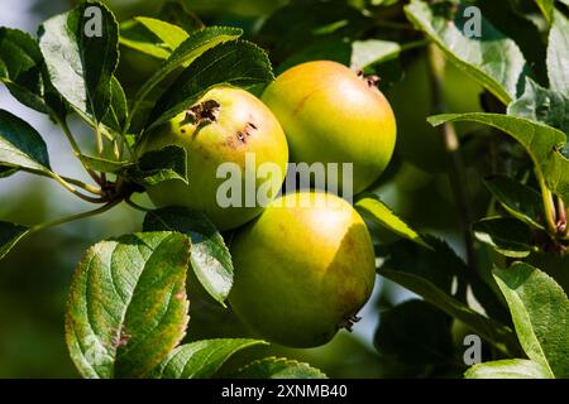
1. The apple @ (302, 269): how wide, in centimeters? Leave out the unit.
6.2
2. the depth at the apple @ (302, 269), in centimeters? Leave out the unit.
59.2
3. Give me the width of the cluster of apples, please. [centimeters] Leave out the unit.
11.4
4. how far is the green leaf @ (128, 304) from the apple @ (302, 269) in real life
[centimeters] Leave out the unit.
8.0
5. What's the depth of the cluster of apples in this frame, in centimeters? Leave out the unit.
59.7
6. need width of the green leaf @ (128, 304)
[centimeters] Leave out the unit.
4.8
